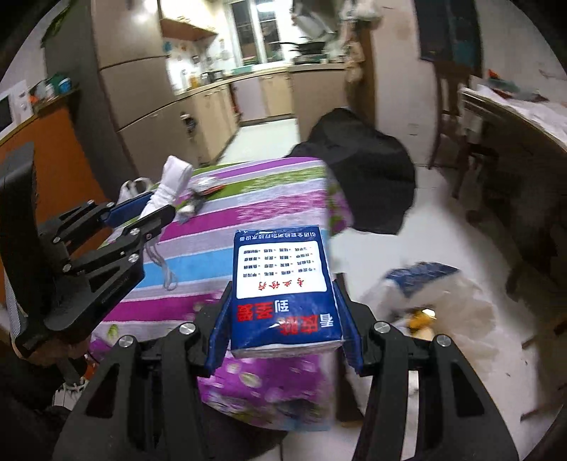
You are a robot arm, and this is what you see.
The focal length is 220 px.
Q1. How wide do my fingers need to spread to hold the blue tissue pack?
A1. 4.7 cm.

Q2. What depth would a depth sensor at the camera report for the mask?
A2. 17.4 cm.

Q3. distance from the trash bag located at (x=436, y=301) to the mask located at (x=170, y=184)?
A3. 44.6 cm.

